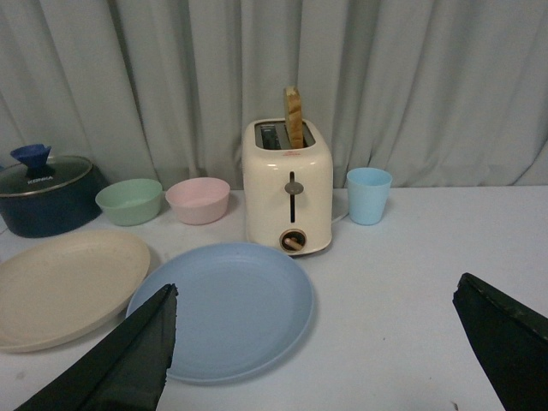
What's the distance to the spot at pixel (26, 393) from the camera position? The depth is 0.353 m.
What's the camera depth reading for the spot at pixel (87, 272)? Looks like 0.510 m.
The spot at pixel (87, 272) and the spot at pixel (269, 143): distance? Roughly 0.337 m in a straight line.
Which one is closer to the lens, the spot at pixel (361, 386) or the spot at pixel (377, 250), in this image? Should be the spot at pixel (361, 386).
